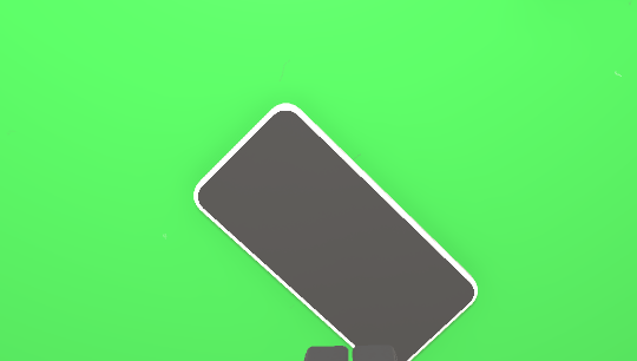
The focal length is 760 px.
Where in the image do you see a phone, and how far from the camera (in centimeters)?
[334, 236], 37.5 centimeters

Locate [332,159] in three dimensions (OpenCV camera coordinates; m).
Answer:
(0.007, -0.010, 0.365)

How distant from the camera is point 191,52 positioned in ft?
1.177

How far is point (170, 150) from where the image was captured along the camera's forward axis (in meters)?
0.371

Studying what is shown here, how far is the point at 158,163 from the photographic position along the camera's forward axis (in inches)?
14.68

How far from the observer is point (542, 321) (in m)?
0.398

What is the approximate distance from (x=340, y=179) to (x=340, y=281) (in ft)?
0.171

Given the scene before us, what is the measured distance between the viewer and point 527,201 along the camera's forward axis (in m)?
0.381

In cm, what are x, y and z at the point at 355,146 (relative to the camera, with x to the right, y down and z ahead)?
(1.8, -1.6, 37.2)

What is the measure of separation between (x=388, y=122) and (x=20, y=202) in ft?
0.595

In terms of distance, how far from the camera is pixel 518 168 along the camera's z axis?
0.376m

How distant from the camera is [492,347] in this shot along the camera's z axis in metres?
0.402

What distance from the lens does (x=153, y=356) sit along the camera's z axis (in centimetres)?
40.0
